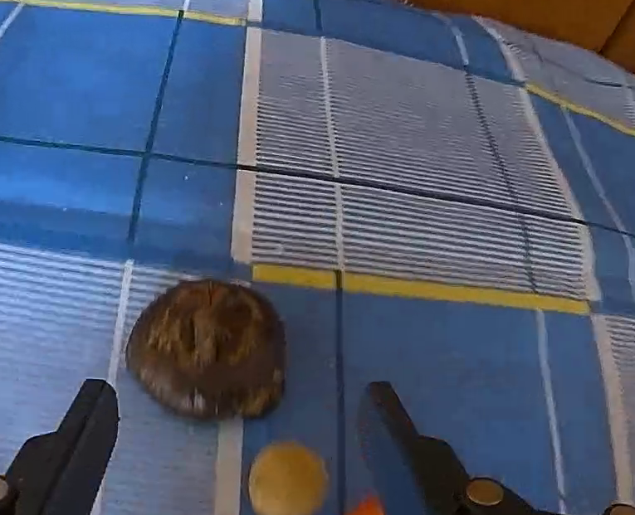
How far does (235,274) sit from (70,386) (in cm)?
7.1

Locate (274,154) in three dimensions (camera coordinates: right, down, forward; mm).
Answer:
(-18, -45, 218)

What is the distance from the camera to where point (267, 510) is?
13.4 centimetres

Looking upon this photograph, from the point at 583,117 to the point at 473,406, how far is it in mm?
238

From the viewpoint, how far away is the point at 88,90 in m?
0.208

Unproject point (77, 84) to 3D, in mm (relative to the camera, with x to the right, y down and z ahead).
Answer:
(-109, -82, 209)

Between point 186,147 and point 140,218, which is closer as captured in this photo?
point 140,218

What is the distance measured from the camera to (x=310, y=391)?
17.1cm

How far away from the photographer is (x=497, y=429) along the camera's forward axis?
18.3cm

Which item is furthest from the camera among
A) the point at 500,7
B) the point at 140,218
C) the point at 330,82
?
the point at 500,7

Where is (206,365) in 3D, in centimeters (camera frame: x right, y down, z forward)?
(-3.2, 3.1, 14.2)

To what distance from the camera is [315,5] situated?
289 millimetres

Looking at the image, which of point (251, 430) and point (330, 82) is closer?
point (251, 430)

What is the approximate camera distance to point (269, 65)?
0.250 meters

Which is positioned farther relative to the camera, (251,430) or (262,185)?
(262,185)

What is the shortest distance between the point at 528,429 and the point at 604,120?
25.3 cm

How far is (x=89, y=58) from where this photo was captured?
0.220m

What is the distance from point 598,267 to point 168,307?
0.707 feet

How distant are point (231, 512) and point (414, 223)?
0.139m

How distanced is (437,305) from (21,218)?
0.545ft

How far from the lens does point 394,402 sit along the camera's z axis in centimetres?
10.7

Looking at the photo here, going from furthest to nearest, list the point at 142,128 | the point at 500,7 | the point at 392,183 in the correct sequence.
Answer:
1. the point at 500,7
2. the point at 392,183
3. the point at 142,128

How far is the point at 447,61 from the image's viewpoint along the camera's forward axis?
29.6cm
